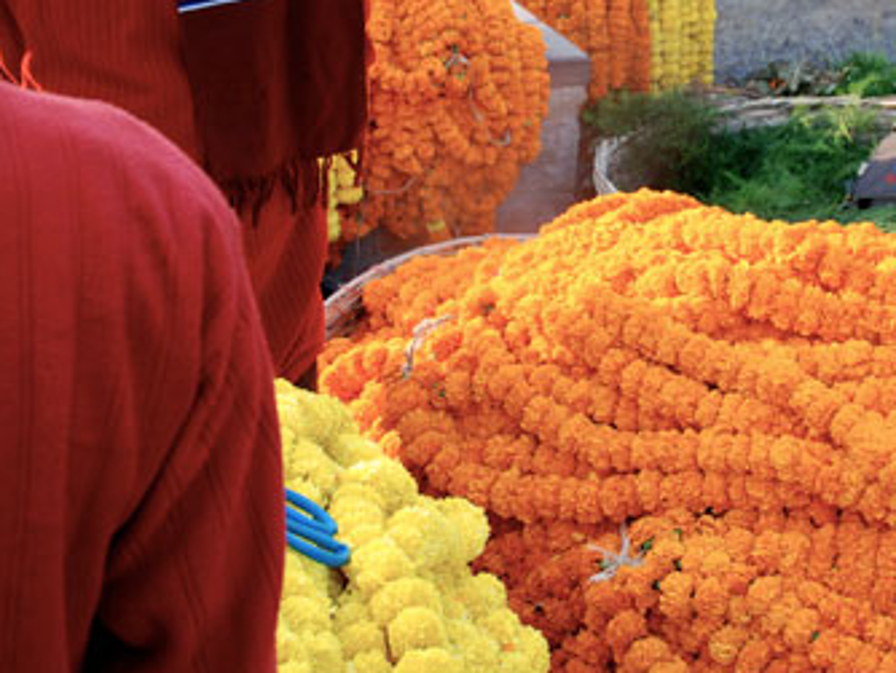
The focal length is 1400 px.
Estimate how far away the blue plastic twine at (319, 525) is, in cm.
160.0
